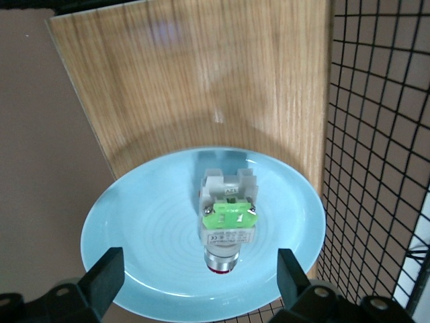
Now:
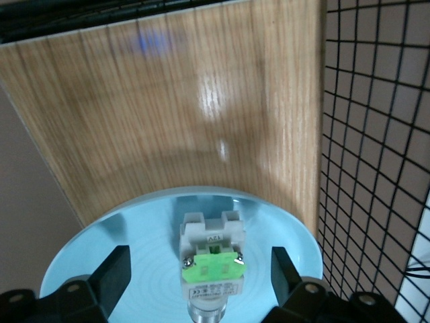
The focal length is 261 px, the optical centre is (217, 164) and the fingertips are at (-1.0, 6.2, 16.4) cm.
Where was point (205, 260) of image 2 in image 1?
[223, 208]
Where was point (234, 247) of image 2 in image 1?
[248, 199]
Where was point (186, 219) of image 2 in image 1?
[207, 173]
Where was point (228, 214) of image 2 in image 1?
[243, 171]
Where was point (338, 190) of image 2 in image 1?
[341, 152]
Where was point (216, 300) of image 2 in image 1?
[230, 247]
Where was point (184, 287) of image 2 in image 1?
[204, 233]
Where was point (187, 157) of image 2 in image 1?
[209, 120]
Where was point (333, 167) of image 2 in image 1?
[338, 133]
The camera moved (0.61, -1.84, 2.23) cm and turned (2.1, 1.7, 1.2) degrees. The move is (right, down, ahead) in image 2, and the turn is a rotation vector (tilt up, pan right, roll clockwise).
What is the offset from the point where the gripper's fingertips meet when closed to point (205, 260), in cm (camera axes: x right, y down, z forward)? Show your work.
Same point in image 1: (223, 208)
Lens distortion: small
Without the rotation = (223, 208) rotated by (-2.1, -1.7, -1.2) degrees = (216, 218)
Disparity in y = 218 - 260 = -42 px
Pixels from centre = 218 - 164 = 54 px
Depth = (focal length × move down - pixels from centre × move ahead) / disparity = (261 × (-1.84) - 54 × 2.23) / (-42) = (-480.24 - 120.42) / (-42) = -600.66 / (-42) = 14.3 cm
Right of the camera = (x - centre x) × depth / focal length = (205 - 217) × 14.3 / 261 = -0.7 cm
Down from the camera = (y - centre y) × depth / focal length = (260 - 164) × 14.3 / 261 = 5.3 cm
From the fingertips = (right, down, depth) - fingertips = (-0.7, 5.3, 14.3) - (-1.0, 6.2, 16.4) = (0.3, -0.9, -2.1) cm
Between the fingers? maybe
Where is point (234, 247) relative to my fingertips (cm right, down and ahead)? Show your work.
Same point in image 1: (248, 199)
Lens distortion: small
Without the rotation = (248, 199) rotated by (-2.1, -1.7, -1.2) degrees = (241, 208)
Disparity in y = 208 - 247 = -39 px
Pixels from centre = 208 - 164 = 44 px
Depth = (focal length × move down - pixels from centre × move ahead) / disparity = (261 × (-1.84) - 44 × 2.23) / (-39) = (-480.24 - 98.12) / (-39) = -578.36 / (-39) = 14.8 cm
Right of the camera = (x - centre x) × depth / focal length = (234 - 217) × 14.8 / 261 = 1.0 cm
Down from the camera = (y - centre y) × depth / focal length = (247 - 164) × 14.8 / 261 = 4.7 cm
From the fingertips = (right, down, depth) - fingertips = (1.0, 4.7, 14.8) - (-1.0, 6.2, 16.4) = (2.0, -1.5, -1.6) cm
Between the fingers? maybe
